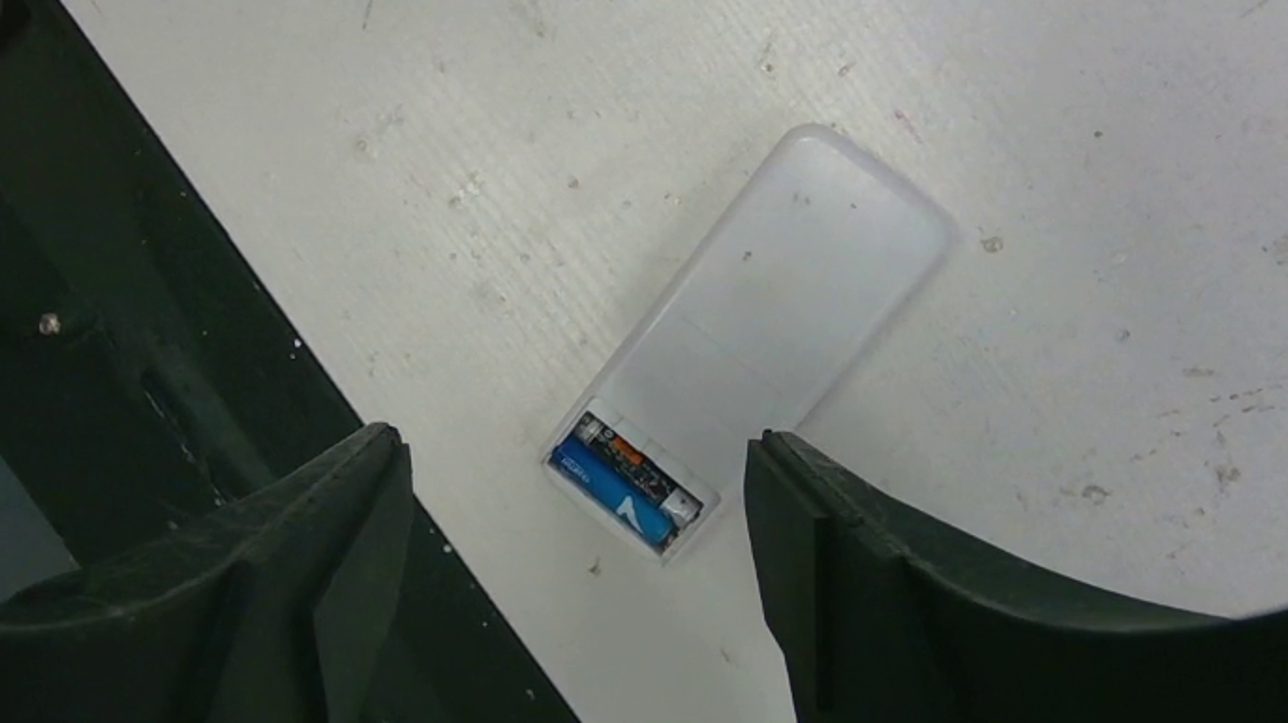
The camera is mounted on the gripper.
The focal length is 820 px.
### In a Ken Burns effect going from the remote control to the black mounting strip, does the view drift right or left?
left

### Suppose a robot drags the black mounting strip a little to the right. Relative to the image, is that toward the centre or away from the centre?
toward the centre

